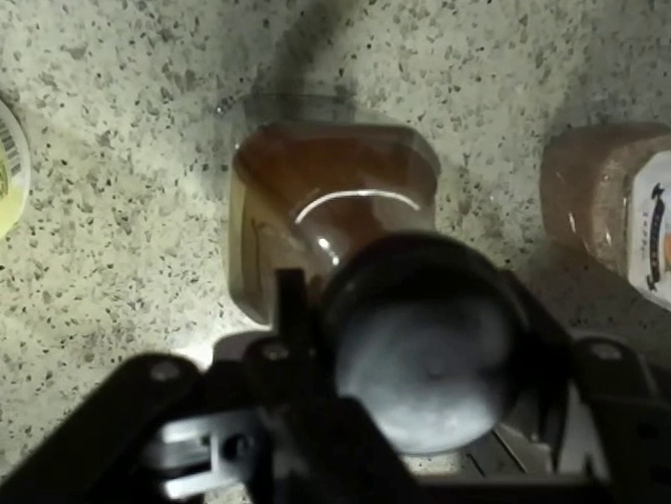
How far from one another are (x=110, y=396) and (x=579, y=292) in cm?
32.0

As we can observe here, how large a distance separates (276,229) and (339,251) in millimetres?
31

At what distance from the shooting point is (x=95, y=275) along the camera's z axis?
335 mm

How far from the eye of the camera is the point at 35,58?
304mm

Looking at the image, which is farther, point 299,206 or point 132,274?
point 132,274

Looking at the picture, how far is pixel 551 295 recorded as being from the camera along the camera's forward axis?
386mm

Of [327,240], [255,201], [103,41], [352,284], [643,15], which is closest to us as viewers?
[352,284]

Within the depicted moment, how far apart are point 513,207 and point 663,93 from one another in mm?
88

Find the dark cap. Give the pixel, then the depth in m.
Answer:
(431, 378), 0.140 m

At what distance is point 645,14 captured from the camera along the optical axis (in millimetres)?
354

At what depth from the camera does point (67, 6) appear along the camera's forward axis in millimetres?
301

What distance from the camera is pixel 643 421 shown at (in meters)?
0.105

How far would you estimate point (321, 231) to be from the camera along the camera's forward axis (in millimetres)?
182

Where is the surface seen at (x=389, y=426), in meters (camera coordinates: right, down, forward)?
(0.010, 0.033, 0.141)

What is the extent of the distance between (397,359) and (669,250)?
16.9cm

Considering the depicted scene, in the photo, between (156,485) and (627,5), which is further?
(627,5)

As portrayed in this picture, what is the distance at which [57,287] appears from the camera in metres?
0.332

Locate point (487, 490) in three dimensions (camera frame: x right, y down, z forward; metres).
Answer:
(0.020, 0.031, 0.099)
